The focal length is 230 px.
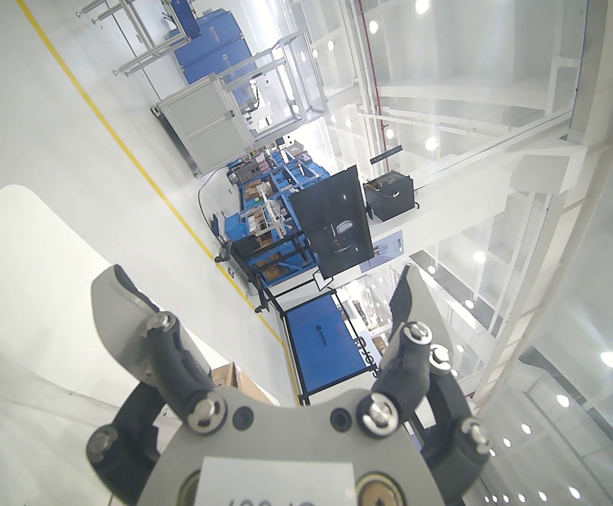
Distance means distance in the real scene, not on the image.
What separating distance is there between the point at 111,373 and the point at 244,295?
8.632 feet

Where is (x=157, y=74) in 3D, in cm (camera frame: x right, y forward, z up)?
(-183.2, 289.2, 242.3)

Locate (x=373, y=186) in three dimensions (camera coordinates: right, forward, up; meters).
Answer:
(1.105, 3.183, 0.973)

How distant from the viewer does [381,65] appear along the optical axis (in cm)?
463.7

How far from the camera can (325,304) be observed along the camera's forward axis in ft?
11.367

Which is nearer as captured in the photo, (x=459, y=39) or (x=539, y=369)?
(x=459, y=39)

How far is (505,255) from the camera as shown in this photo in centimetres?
394.2

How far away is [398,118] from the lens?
4.693 metres

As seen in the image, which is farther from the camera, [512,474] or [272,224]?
[512,474]

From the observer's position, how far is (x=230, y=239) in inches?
123.81

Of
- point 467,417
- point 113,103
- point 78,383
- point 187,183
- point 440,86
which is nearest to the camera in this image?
point 467,417

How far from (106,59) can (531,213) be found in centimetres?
543.6

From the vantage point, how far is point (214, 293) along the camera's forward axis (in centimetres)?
221.5

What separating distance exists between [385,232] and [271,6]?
637.7cm

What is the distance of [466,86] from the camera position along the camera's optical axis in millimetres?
3265

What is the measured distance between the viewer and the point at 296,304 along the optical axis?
381.0cm

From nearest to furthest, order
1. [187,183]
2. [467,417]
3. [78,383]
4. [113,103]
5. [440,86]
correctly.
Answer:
1. [467,417]
2. [78,383]
3. [113,103]
4. [187,183]
5. [440,86]

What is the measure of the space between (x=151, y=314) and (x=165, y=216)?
2160 millimetres

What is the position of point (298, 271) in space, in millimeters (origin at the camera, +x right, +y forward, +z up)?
(60, 3610, -244)

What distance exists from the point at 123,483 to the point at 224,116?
123.19 inches

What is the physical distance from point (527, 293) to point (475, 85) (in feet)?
11.206

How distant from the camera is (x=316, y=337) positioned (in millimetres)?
3213

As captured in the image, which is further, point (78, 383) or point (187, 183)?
point (187, 183)
